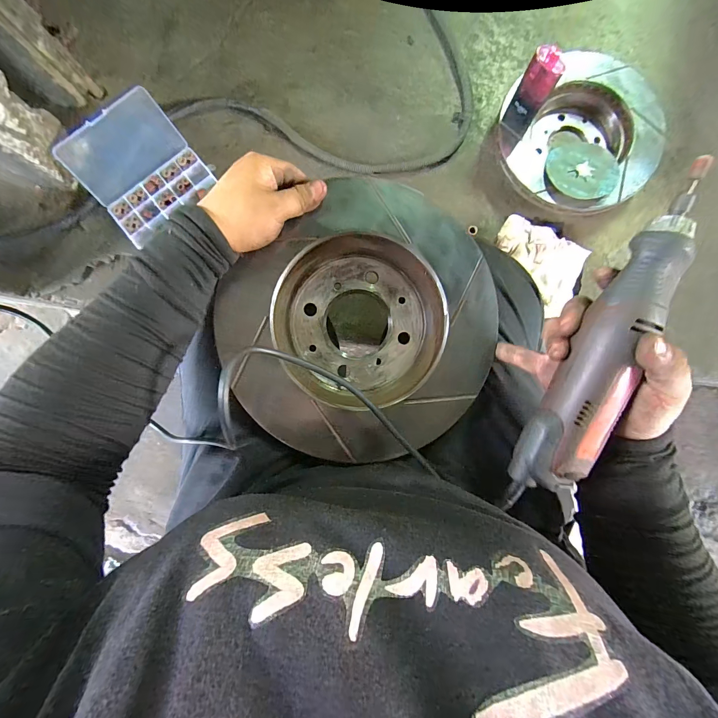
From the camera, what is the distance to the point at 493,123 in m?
0.58

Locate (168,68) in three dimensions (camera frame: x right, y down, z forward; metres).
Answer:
(-0.324, -0.493, 0.575)

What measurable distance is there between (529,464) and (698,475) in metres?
0.82

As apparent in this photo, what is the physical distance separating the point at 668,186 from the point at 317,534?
762 millimetres

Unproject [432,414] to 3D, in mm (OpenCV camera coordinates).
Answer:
(68, 51, 313)

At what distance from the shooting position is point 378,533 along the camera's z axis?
177 millimetres

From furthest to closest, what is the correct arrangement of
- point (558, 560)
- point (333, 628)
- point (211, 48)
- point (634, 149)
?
point (211, 48) → point (634, 149) → point (558, 560) → point (333, 628)

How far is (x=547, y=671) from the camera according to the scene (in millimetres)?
132

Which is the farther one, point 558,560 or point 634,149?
point 634,149

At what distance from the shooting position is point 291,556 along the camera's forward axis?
16.0cm

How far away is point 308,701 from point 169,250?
26.3 cm

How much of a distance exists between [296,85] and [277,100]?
0.04 m

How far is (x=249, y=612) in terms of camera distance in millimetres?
139

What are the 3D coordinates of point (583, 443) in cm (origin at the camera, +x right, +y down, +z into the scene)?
(15.8, 6.0, 23.9)

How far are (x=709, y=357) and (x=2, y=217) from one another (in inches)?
45.01

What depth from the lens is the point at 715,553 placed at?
2.548 ft

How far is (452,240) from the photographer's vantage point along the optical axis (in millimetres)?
311

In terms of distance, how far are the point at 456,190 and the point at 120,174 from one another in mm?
558

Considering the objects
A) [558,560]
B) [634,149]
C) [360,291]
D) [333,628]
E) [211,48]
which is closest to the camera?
[333,628]

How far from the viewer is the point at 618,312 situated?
0.22 meters

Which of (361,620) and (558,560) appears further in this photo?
(558,560)

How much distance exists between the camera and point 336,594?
0.15 meters

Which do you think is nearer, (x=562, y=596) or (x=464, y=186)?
(x=562, y=596)
